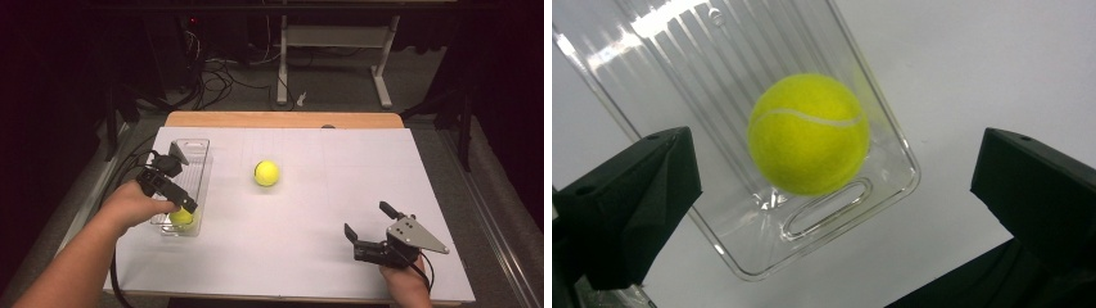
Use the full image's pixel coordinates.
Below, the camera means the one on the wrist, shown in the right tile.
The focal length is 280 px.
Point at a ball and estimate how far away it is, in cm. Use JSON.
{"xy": [809, 135], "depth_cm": 12.7}
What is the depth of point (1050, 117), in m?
0.21
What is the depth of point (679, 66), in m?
0.18
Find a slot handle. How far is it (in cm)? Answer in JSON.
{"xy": [828, 210], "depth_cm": 20.9}
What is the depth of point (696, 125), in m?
0.18
